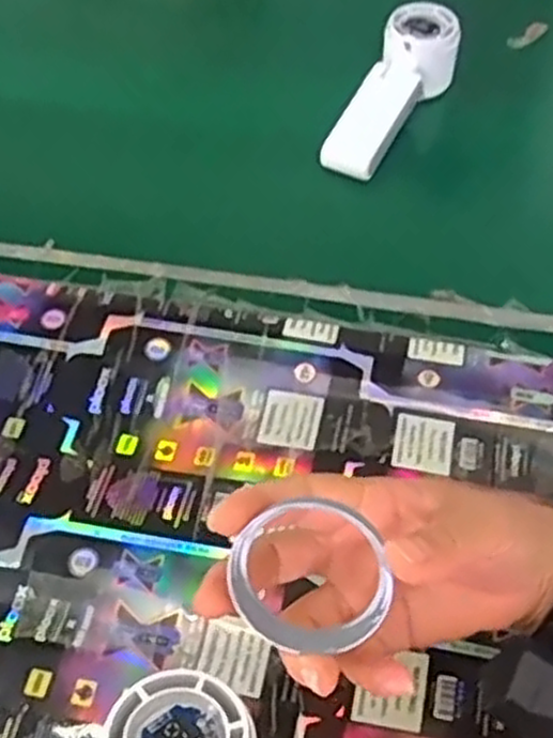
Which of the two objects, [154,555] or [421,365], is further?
[421,365]

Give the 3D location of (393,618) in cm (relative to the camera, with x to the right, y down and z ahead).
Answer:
(4.8, 10.4, 32.8)

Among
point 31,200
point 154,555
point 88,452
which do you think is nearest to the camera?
point 154,555

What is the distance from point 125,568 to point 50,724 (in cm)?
8.7

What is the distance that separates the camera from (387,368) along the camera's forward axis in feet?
1.666

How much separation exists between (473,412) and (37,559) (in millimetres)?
265

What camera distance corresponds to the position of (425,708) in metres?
0.384

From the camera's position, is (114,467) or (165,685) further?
(114,467)

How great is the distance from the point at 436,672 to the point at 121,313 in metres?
0.295

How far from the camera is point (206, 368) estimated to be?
51.3cm

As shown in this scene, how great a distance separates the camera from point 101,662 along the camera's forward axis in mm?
404

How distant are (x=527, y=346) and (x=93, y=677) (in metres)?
0.327

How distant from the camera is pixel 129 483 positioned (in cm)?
46.7

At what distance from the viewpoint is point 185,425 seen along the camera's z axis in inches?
19.46

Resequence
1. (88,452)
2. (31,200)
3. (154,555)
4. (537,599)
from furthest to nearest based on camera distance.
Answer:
1. (31,200)
2. (88,452)
3. (154,555)
4. (537,599)

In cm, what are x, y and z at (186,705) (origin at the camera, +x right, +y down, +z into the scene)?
(-3.5, 13.0, 30.5)

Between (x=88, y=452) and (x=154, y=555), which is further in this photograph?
(x=88, y=452)

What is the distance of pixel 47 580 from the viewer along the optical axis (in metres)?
0.432

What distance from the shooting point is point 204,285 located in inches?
21.98

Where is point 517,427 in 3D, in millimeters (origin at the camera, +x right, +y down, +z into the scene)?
(144, 35, 482)

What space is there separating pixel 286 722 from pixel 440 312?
0.942ft

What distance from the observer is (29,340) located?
1.728 feet
